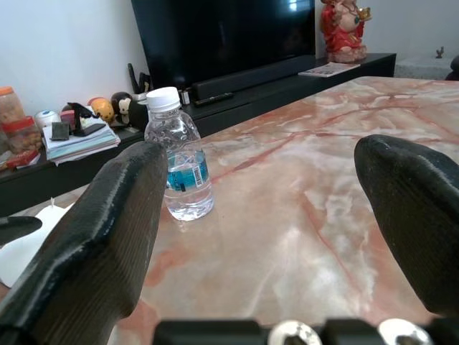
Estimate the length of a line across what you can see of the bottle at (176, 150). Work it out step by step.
Actual size ~ 13.8 cm
Edge pixels: (157, 89), (198, 218)
Apparent size = sqrt((198 - 157)**2 + (218 - 89)**2) = 135 px
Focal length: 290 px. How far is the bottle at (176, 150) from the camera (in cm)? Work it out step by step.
Distance from the camera = focal length * actual size / apparent size = 290 * 13.8 / 135 = 29.6 cm
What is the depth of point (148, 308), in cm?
22.7
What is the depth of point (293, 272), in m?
0.23
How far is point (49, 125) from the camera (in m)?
1.19
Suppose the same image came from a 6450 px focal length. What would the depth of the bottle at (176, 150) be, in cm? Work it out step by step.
Distance from the camera = focal length * actual size / apparent size = 6450 * 13.8 / 135 = 659.3 cm
